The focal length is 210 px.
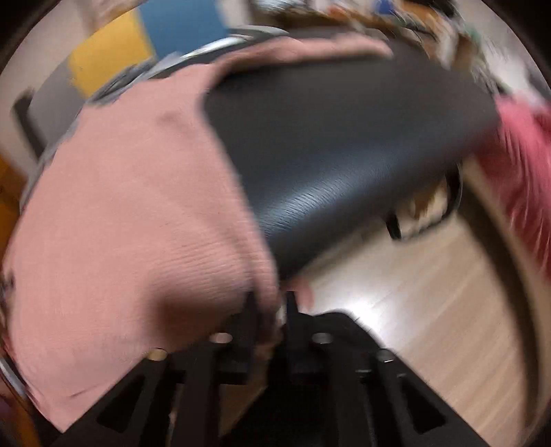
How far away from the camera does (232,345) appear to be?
75 millimetres

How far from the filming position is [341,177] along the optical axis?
0.119 metres

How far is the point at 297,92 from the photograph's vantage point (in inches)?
6.52

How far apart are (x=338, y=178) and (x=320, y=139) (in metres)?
0.038

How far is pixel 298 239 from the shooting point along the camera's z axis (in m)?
0.111

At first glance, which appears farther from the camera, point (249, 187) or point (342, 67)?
point (342, 67)

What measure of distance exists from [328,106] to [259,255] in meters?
0.141

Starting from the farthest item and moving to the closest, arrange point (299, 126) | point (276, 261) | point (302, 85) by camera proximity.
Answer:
point (302, 85)
point (299, 126)
point (276, 261)

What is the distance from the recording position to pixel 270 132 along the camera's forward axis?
0.143 metres

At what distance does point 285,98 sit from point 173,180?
123 millimetres

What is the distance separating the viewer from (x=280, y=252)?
0.109 m

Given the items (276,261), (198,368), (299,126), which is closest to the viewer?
(198,368)

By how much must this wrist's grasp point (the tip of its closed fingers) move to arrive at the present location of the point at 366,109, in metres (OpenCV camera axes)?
(0.083, -0.150, 0.018)

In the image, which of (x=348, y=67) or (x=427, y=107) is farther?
(x=348, y=67)

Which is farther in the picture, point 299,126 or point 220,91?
point 220,91

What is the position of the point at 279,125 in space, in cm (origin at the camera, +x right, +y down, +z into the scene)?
(0.6, -8.6, 14.6)

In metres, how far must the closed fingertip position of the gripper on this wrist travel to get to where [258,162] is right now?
0.086

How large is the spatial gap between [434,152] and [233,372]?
20.0cm

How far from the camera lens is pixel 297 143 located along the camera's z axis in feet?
0.441

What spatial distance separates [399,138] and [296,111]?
0.086 meters

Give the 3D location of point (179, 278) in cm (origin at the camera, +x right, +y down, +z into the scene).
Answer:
(-4.9, 2.1, 10.5)

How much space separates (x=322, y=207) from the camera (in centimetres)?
11.4

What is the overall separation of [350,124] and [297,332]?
5.85 inches

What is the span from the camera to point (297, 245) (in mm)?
111

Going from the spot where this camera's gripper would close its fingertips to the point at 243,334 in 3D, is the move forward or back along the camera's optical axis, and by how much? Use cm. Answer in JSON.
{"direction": "back", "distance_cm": 4.9}

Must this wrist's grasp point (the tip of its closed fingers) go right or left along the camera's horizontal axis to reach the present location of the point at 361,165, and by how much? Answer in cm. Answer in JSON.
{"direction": "right", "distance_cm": 5.7}

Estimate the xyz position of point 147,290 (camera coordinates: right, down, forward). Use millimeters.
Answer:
(-71, 29, 105)
